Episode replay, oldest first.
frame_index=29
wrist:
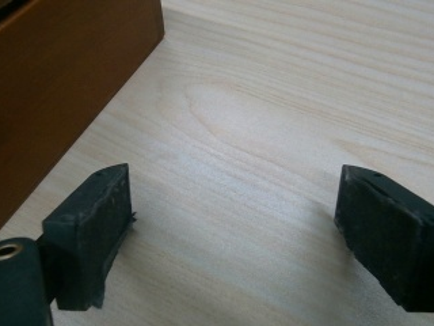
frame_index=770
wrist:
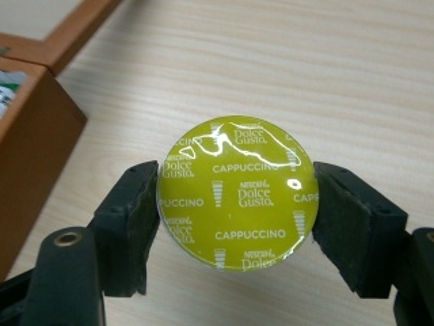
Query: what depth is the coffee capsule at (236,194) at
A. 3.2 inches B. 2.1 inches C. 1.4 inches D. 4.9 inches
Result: A. 3.2 inches
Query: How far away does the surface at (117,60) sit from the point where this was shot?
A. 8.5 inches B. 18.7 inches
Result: A. 8.5 inches
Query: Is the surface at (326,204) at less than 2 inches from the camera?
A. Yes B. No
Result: B. No
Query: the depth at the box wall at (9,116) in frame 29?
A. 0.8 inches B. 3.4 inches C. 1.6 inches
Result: B. 3.4 inches
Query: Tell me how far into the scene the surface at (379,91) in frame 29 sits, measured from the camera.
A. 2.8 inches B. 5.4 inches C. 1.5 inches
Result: B. 5.4 inches
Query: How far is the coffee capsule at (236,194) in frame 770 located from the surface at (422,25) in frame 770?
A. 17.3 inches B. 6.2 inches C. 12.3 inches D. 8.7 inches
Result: D. 8.7 inches
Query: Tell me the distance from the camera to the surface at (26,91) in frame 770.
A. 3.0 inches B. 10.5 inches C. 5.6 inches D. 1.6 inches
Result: C. 5.6 inches
